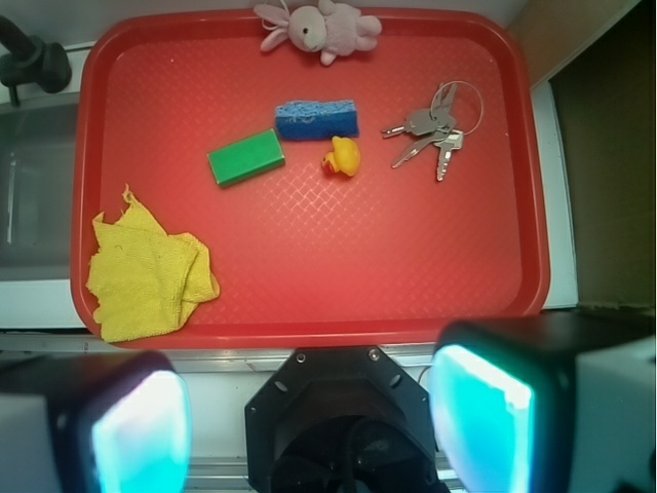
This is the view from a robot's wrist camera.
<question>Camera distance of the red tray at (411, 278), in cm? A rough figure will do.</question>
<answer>29 cm from the camera.</answer>
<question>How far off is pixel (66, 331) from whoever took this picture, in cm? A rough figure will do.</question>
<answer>It's about 29 cm away.</answer>
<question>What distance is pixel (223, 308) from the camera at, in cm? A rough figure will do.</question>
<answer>Maybe 28 cm.</answer>
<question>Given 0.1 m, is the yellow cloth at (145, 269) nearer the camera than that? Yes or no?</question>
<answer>No.</answer>
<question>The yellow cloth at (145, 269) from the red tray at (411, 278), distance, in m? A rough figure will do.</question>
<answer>Around 0.22 m.</answer>
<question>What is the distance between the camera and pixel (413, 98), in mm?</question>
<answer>Its depth is about 301 mm.</answer>
